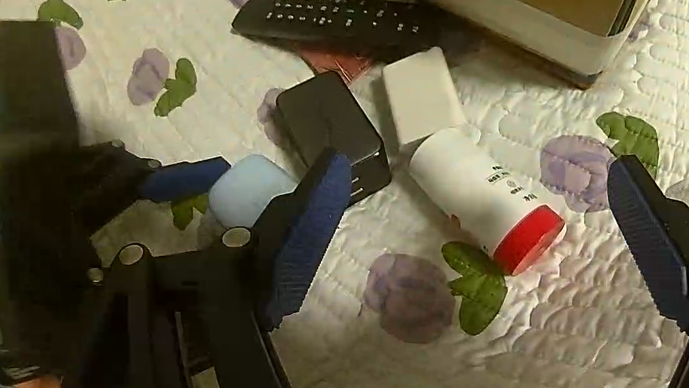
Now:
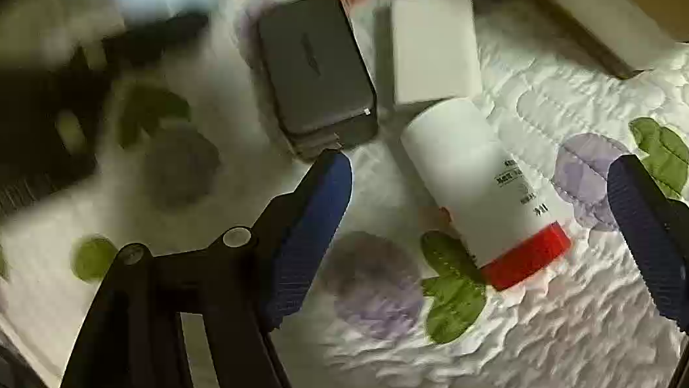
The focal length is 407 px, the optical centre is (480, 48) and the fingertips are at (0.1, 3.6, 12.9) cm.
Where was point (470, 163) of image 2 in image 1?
[464, 173]
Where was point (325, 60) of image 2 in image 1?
[337, 122]
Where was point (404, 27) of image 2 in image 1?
[395, 87]
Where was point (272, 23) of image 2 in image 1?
[287, 99]
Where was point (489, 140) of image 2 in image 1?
[477, 155]
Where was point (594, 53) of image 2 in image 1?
[553, 73]
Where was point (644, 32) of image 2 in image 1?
[580, 40]
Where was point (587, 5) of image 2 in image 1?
[534, 35]
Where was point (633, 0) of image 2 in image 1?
[563, 19]
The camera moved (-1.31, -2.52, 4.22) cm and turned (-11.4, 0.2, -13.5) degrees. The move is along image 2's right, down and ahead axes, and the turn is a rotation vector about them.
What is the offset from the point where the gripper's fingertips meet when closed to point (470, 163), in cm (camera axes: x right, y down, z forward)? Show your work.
In image 1: (464, 173)
Lens distortion: small
With the camera's turn undone = (464, 173) rotated by (11.4, -0.2, 13.5) degrees = (445, 82)
Disparity in y = 82 − 163 = -81 px
Pixels from centre = 82 − 48 = 34 px
Depth = (focal length × move down − pixels from centre × move ahead) / disparity = (407 × (-2.52) − 34 × 4.22) / (-81) = (-1025.64 − 143.48) / (-81) = -1169.12 / (-81) = 14.4 cm
Right of the camera = (x − centre x) × depth / focal length = (470 − 480) × 14.4 / 407 = -0.4 cm
Down from the camera = (y − centre y) × depth / focal length = (163 − 48) × 14.4 / 407 = 4.1 cm
From the fingertips = (right, down, depth) − fingertips = (-0.4, 4.1, 14.4) − (0.1, 3.6, 12.9) = (-0.5, 0.5, 1.5) cm
Would closing now pinch that exact spot? maybe
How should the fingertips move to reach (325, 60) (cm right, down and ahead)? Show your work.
In image 1: (337, 122)
Lens distortion: small
With the camera's turn undone = (337, 122) rotated by (11.4, -0.2, 13.5) degrees = (333, 6)
Disparity in y = 6 − 60 = -54 px
Pixels from centre = 6 − 48 = -42 px
Depth = (focal length × move down − pixels from centre × move ahead) / disparity = (407 × (-2.52) − (-42) × 4.22) / (-54) = (-1025.64 − (-177.24)) / (-54) = -848.4 / (-54) = 15.7 cm
Right of the camera ≈ -6.3 cm
Down from the camera ≈ 0.5 cm
From the fingertips = (right, down, depth) − fingertips = (-6.3, 0.5, 15.7) − (0.1, 3.6, 12.9) = (-6.4, -3.1, 2.8) cm
Would closing now pinch that exact spot? no
